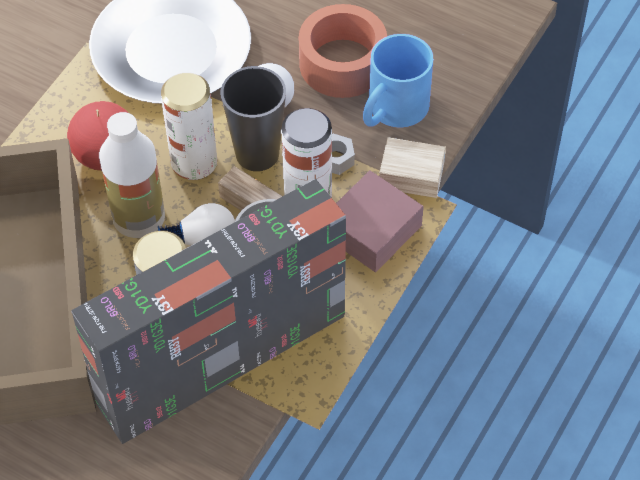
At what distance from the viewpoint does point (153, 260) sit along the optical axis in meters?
1.54

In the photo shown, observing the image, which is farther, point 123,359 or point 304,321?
point 304,321

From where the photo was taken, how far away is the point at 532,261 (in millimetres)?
2427

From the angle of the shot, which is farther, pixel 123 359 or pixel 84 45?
pixel 84 45

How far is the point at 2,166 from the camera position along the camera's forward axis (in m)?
1.71

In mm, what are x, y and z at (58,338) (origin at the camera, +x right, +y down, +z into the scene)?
(-277, 104, 1648)

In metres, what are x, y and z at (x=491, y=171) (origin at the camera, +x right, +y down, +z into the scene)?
(0.264, -0.105, 2.392)

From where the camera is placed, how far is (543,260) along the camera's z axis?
7.967 ft

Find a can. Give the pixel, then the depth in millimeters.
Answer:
(307, 149), 1629 millimeters

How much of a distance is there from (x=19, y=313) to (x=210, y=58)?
0.40 metres

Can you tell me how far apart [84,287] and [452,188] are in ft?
3.12

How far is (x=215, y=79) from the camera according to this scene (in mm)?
1828

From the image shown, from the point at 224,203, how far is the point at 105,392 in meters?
0.32

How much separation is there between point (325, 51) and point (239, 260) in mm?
473

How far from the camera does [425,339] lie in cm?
235.1

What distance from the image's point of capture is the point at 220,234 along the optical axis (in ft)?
4.89

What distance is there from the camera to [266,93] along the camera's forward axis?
1.74 m

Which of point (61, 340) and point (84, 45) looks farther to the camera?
point (84, 45)
